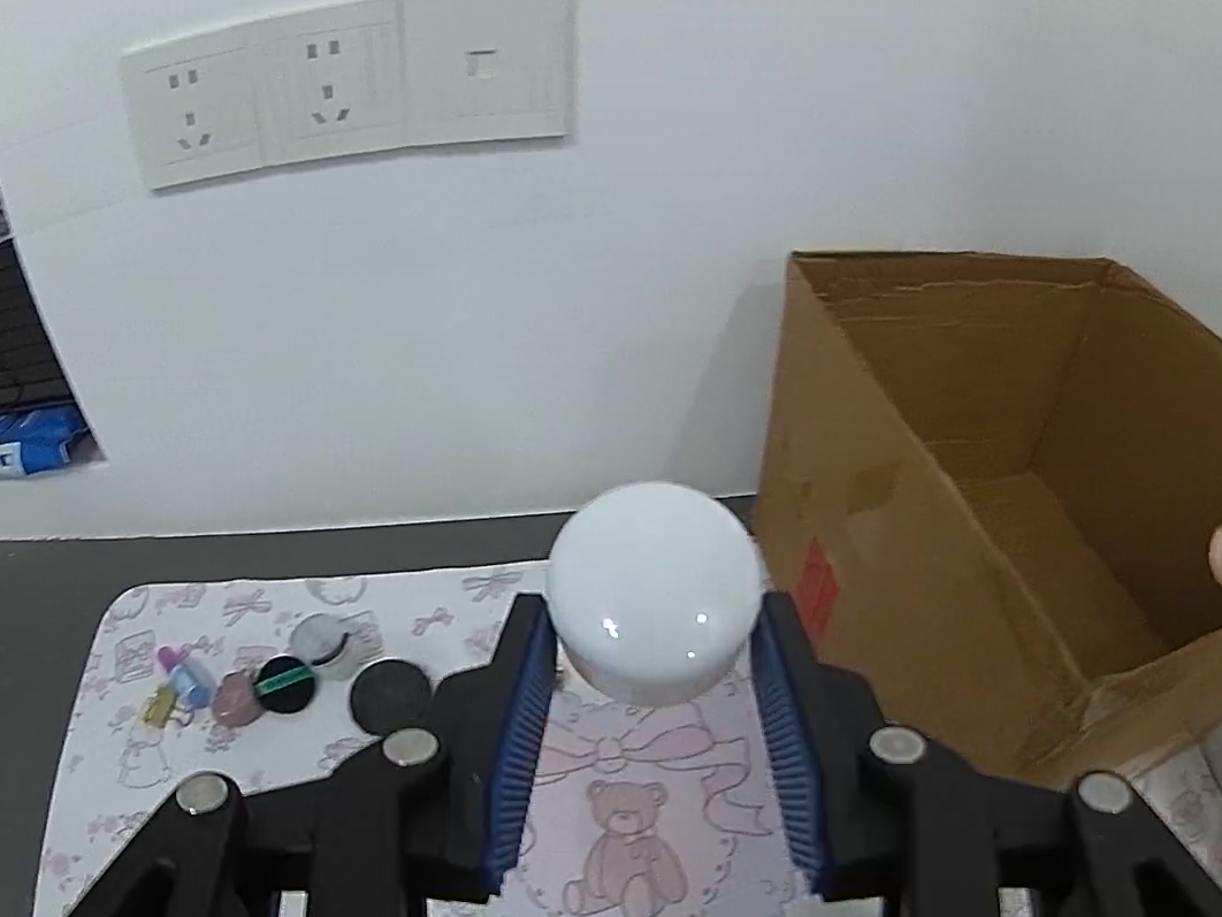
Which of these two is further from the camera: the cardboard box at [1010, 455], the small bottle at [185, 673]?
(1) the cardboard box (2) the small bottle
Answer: (1) the cardboard box
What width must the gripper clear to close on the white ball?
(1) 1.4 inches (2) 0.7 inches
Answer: (1) 1.4 inches
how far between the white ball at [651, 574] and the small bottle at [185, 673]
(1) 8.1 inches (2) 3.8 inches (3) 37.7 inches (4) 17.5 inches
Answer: (4) 17.5 inches
